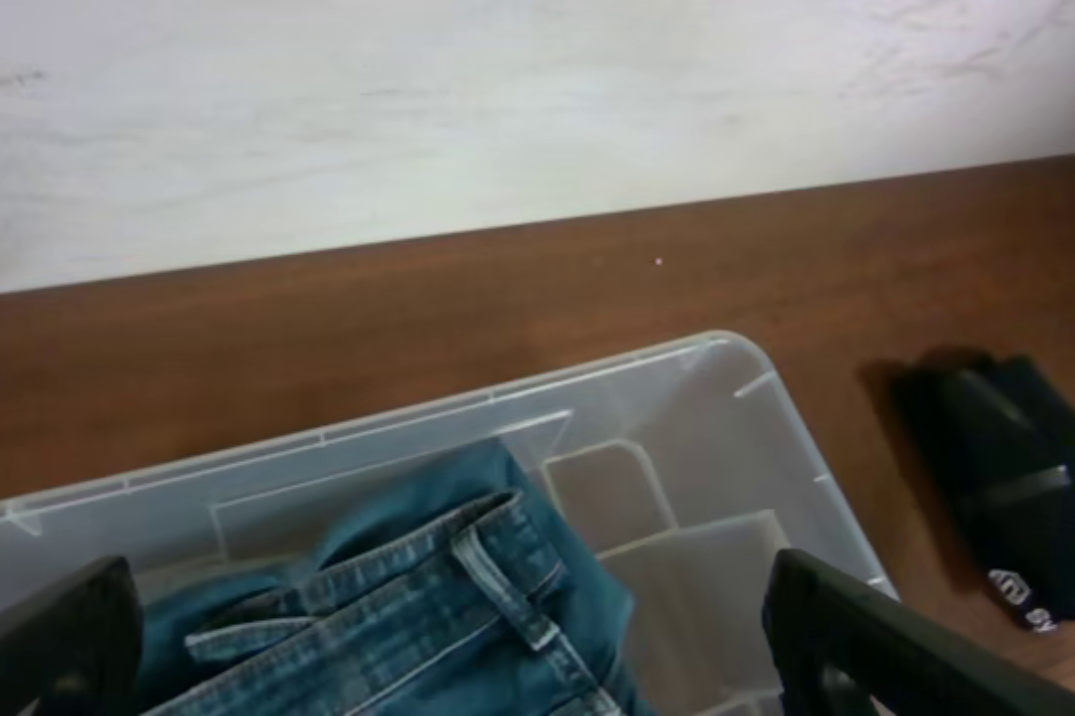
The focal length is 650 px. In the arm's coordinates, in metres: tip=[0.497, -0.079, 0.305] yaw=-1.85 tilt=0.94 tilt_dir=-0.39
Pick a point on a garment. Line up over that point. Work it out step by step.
Garment: at (448, 613)
Where the gripper would land: (378, 655)
Offset right in the picture ≈ 0.030 m
Offset up in the picture ≈ 0.017 m
Picture right, in the arm's axes = (cos(yaw), sin(yaw)) = (cos(-1.85), sin(-1.85)) = (-0.276, -0.961)
Picture up, in the arm's axes = (-sin(yaw), cos(yaw)) = (0.961, -0.276)
Move = offset right * picture right + offset up * picture up = 0.030 * (-0.276, -0.961) + 0.017 * (0.961, -0.276) = (0.008, -0.034) m
Target = tip + move = (0.497, -0.079) + (0.008, -0.034) = (0.505, -0.113) m
Distance to move = sqrt(0.008^2 + (-0.034)^2) = 0.035 m
Lined up to begin with (within 0.02 m)? 0.035 >= 0.02, so no
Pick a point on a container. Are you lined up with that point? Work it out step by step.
Container: at (657, 436)
Where the gripper would land: (378, 655)
Offset right in the picture ≈ 0.181 m
Offset up in the picture ≈ 0.141 m
Picture right, in the arm's axes = (cos(yaw), sin(yaw)) = (cos(-1.85), sin(-1.85)) = (-0.276, -0.961)
Picture up, in the arm's axes = (-sin(yaw), cos(yaw)) = (0.961, -0.276)
Move = offset right * picture right + offset up * picture up = 0.181 * (-0.276, -0.961) + 0.141 * (0.961, -0.276) = (0.086, -0.213) m
Target = tip + move = (0.497, -0.079) + (0.086, -0.213) = (0.583, -0.292) m
Distance to move = sqrt(0.086^2 + (-0.213)^2) = 0.230 m
Lined up (within 0.02 m)? 0.230 >= 0.02, so no
